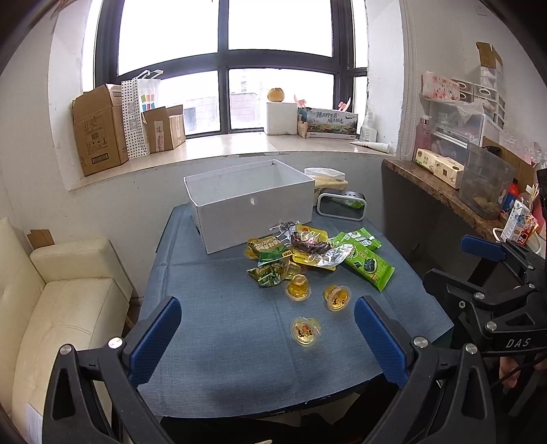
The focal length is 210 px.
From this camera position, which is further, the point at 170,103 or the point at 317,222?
the point at 170,103

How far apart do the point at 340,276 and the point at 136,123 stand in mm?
1005

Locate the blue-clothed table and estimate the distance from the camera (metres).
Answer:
(219, 342), 0.288 metres

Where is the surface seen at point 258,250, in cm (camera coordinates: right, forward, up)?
(-1.9, 37.8, -2.6)

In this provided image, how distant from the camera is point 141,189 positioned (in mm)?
658

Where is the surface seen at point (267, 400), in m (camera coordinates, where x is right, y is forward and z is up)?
(-0.003, 0.215, -0.217)

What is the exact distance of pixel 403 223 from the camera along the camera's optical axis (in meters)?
1.037

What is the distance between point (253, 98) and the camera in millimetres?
1046

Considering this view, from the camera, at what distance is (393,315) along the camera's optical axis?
309mm

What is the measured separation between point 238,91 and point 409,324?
4.259 feet

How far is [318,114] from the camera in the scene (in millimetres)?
909

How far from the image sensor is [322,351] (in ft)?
0.897

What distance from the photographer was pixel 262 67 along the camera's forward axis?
914mm

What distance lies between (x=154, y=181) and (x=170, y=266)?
15.85 inches

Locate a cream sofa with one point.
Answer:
(58, 307)

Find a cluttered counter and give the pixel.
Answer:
[455,194]

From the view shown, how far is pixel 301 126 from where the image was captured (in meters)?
0.942

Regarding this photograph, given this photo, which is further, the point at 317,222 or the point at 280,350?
the point at 317,222

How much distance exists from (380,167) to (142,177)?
0.972 metres

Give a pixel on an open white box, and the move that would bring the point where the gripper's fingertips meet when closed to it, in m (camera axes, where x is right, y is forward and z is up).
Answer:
(250, 201), offset (-0.041, 0.304, 0.108)

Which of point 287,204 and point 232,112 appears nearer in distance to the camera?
point 287,204
